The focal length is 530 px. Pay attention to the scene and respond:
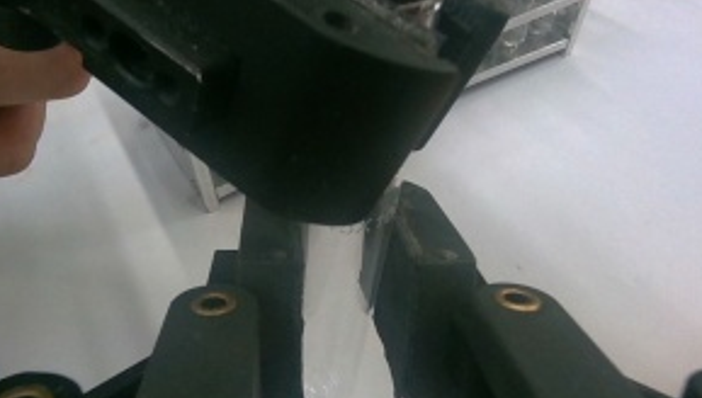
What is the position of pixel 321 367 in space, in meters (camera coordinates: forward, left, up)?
(0.096, 0.006, -0.031)

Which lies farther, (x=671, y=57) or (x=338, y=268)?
(x=671, y=57)

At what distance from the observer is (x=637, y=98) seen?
0.32 meters

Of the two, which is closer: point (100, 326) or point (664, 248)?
point (100, 326)

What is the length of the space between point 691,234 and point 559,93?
0.11 metres

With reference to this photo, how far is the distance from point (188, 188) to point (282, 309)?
0.20 meters

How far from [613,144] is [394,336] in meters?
0.24

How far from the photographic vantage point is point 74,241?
241 mm

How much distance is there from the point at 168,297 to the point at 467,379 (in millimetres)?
174

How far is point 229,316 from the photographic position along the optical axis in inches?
2.71

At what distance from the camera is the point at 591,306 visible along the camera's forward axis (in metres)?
0.22

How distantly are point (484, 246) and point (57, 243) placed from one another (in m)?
0.20

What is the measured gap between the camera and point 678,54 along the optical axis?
343 mm

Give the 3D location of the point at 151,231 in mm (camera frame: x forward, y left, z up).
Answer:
(246, 96, -16)

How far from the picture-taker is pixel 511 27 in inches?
11.62

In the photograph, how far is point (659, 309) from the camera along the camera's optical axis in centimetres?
22.3

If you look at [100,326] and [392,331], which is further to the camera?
[100,326]

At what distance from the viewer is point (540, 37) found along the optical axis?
1.069ft

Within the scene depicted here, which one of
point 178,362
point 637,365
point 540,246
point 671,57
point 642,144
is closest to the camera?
point 178,362

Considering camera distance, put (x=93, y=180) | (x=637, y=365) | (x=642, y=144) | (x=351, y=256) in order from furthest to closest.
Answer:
(x=642, y=144), (x=93, y=180), (x=637, y=365), (x=351, y=256)

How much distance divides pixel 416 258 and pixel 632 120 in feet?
0.88

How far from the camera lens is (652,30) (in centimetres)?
36.1

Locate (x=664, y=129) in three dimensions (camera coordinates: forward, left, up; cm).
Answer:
(29.7, -16.3, 3.6)
